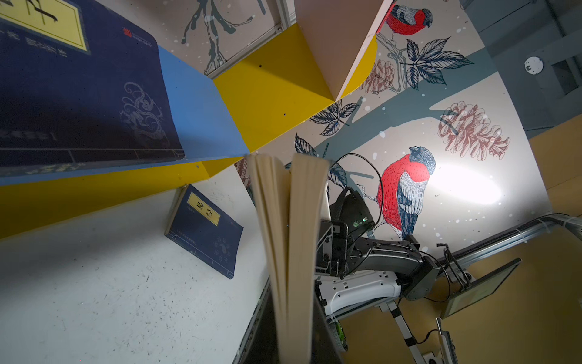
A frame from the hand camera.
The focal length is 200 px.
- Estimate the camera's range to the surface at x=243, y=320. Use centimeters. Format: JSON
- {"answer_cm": 45.0}
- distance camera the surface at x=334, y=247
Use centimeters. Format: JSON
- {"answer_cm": 29.7}
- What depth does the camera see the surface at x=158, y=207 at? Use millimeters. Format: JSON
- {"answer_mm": 378}
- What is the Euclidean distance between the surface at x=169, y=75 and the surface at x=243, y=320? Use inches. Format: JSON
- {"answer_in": 18.6}
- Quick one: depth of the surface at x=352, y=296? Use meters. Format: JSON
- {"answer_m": 0.500}
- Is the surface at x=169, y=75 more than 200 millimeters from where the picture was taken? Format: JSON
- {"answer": true}
